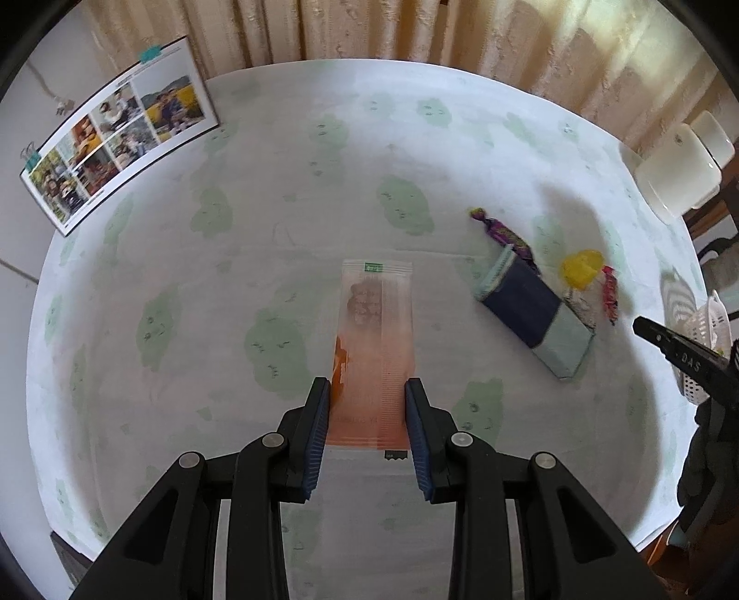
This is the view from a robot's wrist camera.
In this picture, how far from the camera is pixel [270, 467], in cm?
6.6

Pixel [422, 210] is how far from the camera, in cm?
24.0

Between pixel [566, 414] and pixel [270, 467], what's the distance, in cm?
24.5

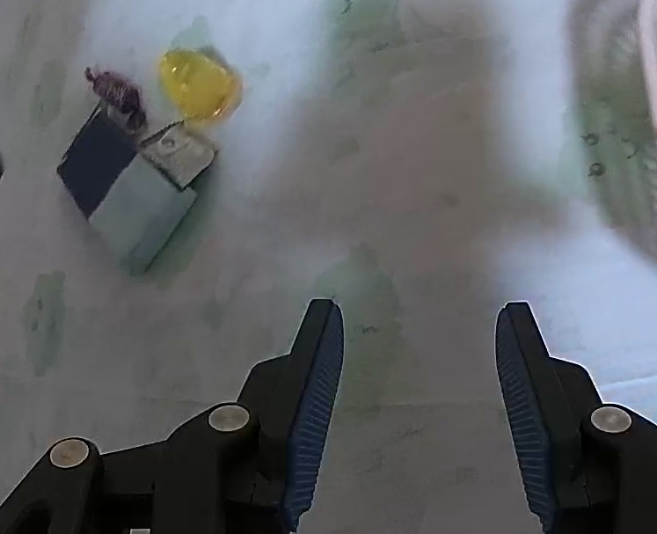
In this picture, how far from the camera is pixel [296, 119], in cm?
27.5

Pixel [650, 51] is how far from the camera, in cm?
13.5

Between pixel [223, 246] and pixel [210, 303], what's the distance, in cm?
2.9

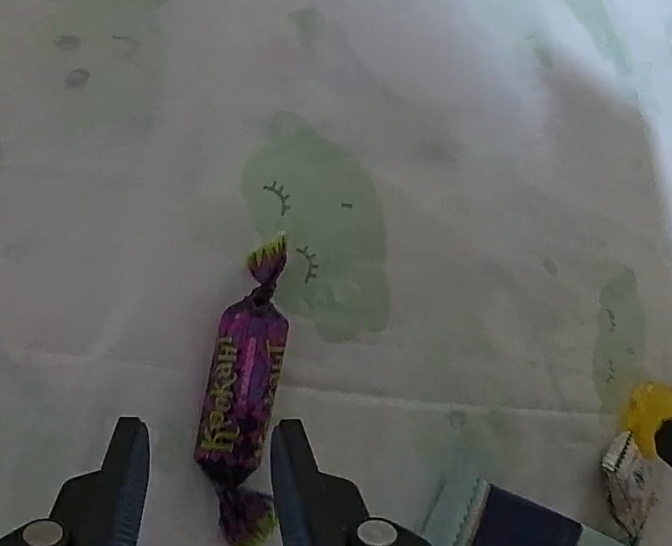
In this picture, how far from the camera is the purple candy seen at [244, 387], in cm?
13.2

Pixel [276, 332] is how far from the camera, in cm?
13.8

Between the purple candy seen at [244, 387] and pixel [311, 469], what's the distance, in cm?
4.3

